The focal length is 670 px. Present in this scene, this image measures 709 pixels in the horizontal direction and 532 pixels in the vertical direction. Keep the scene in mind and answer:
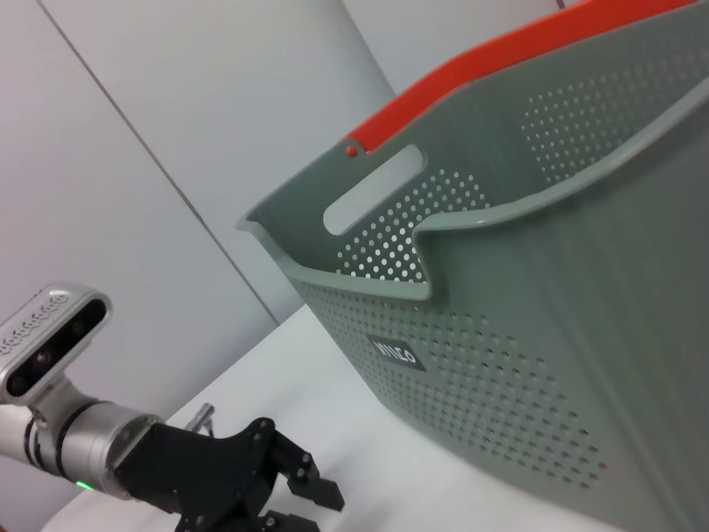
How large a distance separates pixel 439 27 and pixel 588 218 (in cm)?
58.0

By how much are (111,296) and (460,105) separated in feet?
1.607

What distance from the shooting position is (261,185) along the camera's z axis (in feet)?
2.940

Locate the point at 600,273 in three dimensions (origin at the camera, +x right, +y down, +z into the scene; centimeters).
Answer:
(8.2, 0.1, 23.1)

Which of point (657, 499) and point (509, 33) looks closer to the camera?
point (657, 499)

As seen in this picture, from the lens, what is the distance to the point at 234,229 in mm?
884

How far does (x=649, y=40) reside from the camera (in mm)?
426

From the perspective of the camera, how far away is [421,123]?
1.869 ft

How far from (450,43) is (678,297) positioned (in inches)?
22.05

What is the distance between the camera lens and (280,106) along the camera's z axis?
897 millimetres

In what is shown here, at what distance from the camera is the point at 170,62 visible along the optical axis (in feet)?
2.717

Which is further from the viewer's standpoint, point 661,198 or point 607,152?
point 607,152

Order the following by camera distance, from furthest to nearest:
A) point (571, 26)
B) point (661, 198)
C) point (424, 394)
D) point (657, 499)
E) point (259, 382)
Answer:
point (259, 382) → point (571, 26) → point (424, 394) → point (657, 499) → point (661, 198)

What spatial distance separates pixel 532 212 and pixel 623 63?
0.946 ft

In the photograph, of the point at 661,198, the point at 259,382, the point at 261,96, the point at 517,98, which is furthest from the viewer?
the point at 261,96

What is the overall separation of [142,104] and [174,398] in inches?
14.47

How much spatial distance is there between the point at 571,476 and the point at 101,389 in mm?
646

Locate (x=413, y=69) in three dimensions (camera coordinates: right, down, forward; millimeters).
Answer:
(65, -247, 834)

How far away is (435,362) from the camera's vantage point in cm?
35.4

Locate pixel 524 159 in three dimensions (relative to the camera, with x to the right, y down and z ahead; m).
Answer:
(0.139, -0.094, 0.575)

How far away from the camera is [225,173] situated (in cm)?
87.2

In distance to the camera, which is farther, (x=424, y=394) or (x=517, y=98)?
(x=517, y=98)

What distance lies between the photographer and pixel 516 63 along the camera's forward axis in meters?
0.528
